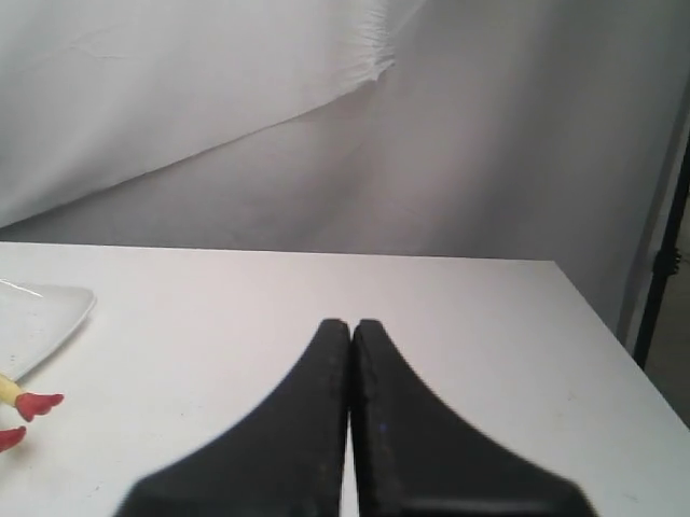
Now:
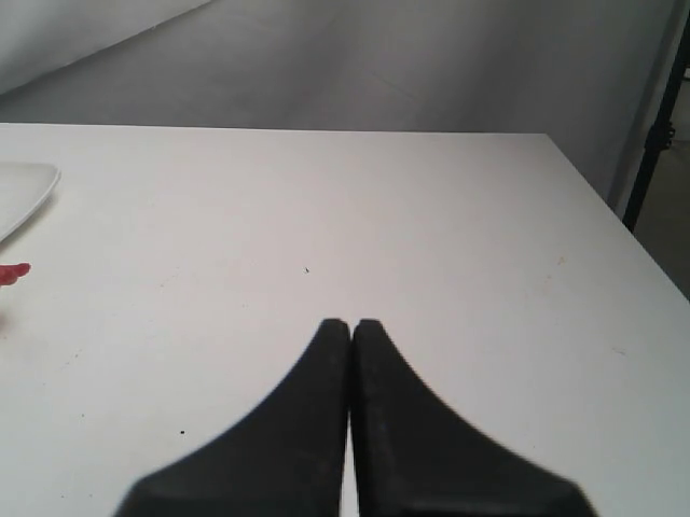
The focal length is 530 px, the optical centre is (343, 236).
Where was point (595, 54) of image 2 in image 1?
[599, 183]
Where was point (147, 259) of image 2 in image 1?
[170, 385]
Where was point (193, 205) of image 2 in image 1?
[217, 329]
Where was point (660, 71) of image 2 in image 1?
[663, 199]
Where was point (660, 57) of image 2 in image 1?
[662, 186]
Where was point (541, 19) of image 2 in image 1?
[545, 152]
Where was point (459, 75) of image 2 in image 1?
[470, 200]
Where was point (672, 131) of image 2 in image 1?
[678, 257]
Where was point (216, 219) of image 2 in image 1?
[237, 344]
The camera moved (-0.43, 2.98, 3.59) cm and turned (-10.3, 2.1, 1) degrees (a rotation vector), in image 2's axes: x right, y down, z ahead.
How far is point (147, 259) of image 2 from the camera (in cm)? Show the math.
Same point in image 1: (170, 385)
Lens distortion: small
Without the rotation = (170, 385) rotated by (10.3, -2.1, -1) degrees = (156, 290)
Disparity in y = 290 - 259 = 31 px
Pixels from centre = 290 - 236 = 54 px
Depth = (focal length * move down - pixels from centre * move ahead) / disparity = (530 * 2.98 - 54 * 3.59) / 31 = (1579.4 - 193.86) / 31 = 1385.54 / 31 = 44.7 cm
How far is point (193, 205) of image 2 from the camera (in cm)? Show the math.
Same point in image 1: (217, 329)
Lens distortion: small
Without the rotation = (217, 329) rotated by (10.3, -2.1, -1) degrees = (199, 236)
Disparity in y = 236 - 205 = 31 px
Pixels from centre = 236 - 236 = 0 px
Depth = (focal length * move down - pixels from centre * move ahead) / disparity = (530 * 2.98 - 0 * 3.59) / 31 = (1579.4 - 0) / 31 = 1579.4 / 31 = 50.9 cm
